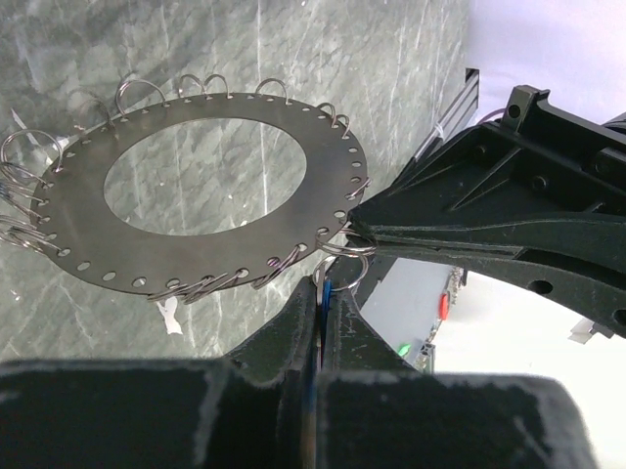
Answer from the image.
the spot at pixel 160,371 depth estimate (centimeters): 3.5
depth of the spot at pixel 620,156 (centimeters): 15.2
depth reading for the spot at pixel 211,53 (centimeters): 26.2
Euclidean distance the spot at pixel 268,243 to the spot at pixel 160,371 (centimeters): 11.8
